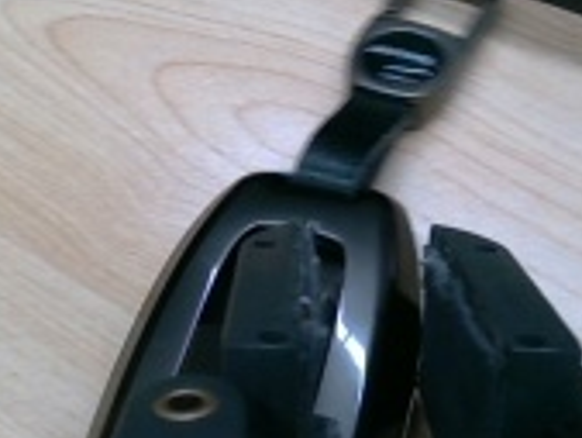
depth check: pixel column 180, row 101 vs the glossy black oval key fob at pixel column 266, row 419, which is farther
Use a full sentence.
Seen from the camera, of pixel column 180, row 101 and the glossy black oval key fob at pixel column 266, row 419 the further one is pixel column 180, row 101.

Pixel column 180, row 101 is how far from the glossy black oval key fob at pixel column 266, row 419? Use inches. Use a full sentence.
A straight line from the glossy black oval key fob at pixel column 266, row 419 to pixel column 180, row 101 would be 3.6 inches long.

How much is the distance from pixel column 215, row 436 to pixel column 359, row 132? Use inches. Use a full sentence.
The distance separating pixel column 215, row 436 and pixel column 359, row 132 is roughly 2.8 inches.

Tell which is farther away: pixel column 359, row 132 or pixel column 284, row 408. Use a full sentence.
Between pixel column 359, row 132 and pixel column 284, row 408, the one lying at greater depth is pixel column 359, row 132.

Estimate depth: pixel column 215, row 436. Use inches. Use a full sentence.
From where the picture was taken, pixel column 215, row 436 is about 2.6 inches away.

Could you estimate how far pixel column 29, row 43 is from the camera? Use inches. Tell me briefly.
Pixel column 29, row 43 is at a depth of 6.4 inches.

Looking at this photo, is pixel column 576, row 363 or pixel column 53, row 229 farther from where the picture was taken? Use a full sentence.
Of pixel column 576, row 363 and pixel column 53, row 229, the one farther from the camera is pixel column 53, row 229.

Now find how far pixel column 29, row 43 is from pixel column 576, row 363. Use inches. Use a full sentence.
As the crow flies, pixel column 576, row 363 to pixel column 29, row 43 is 5.3 inches.

